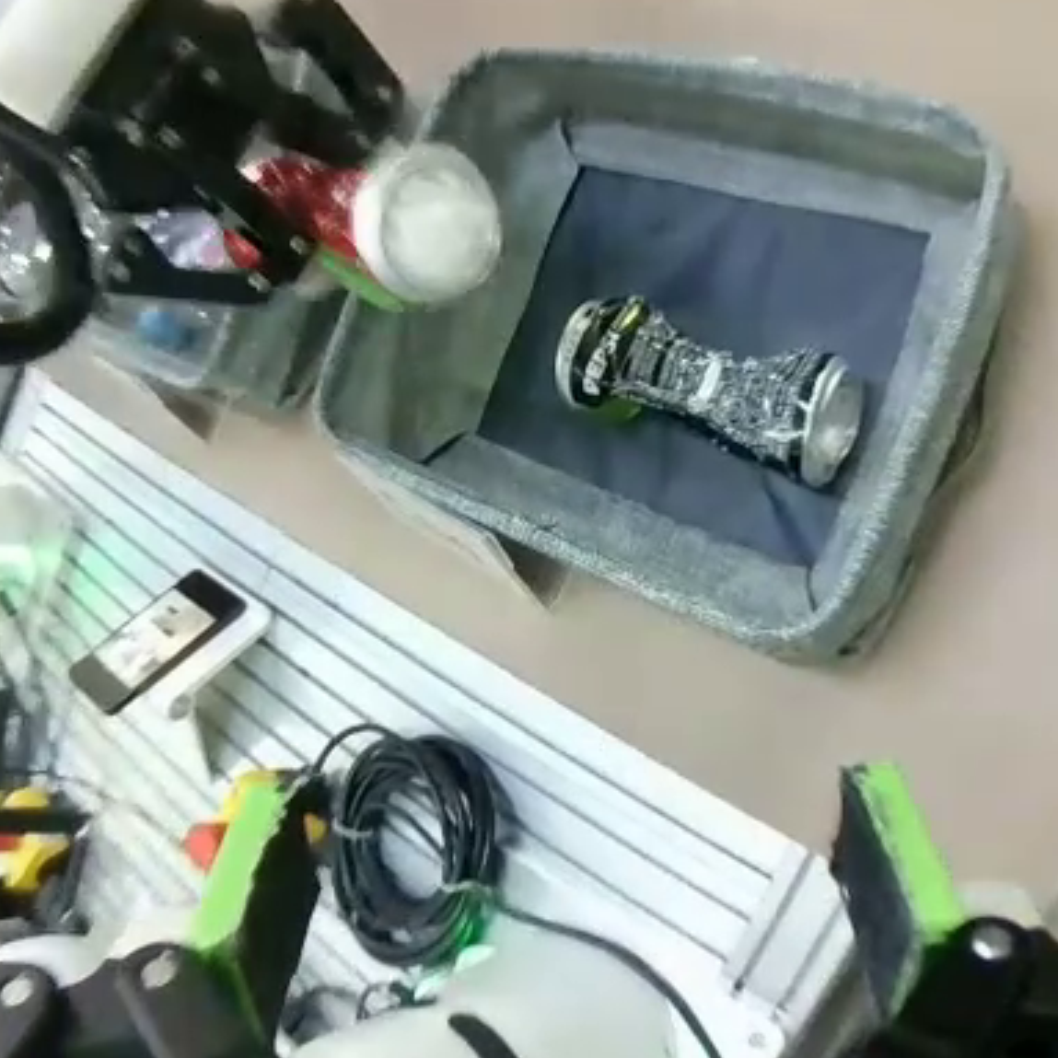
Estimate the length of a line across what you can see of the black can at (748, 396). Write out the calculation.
Physical size ≈ 14.0 cm
Edge pixels: (561, 332), (856, 433)
Apparent size = √((856 − 561)² + (433 − 332)²) = 312 px
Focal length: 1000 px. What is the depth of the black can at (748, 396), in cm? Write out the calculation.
Depth = focal length × physical size ÷ apparent size = 1000 × 14.0 ÷ 312 = 44.9 cm
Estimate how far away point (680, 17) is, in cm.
51.5
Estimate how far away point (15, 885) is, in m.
0.841
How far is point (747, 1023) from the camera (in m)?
0.530
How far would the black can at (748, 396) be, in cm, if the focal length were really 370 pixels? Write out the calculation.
Depth = focal length × physical size ÷ apparent size = 370 × 14.0 ÷ 312 = 16.6 cm
